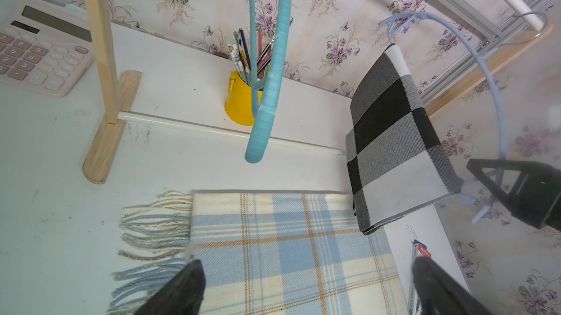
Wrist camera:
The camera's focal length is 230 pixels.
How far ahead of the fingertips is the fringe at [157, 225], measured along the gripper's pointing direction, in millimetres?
201 millimetres.
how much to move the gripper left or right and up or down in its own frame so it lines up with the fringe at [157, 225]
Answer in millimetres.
241 millimetres to the left / 188 millimetres down.
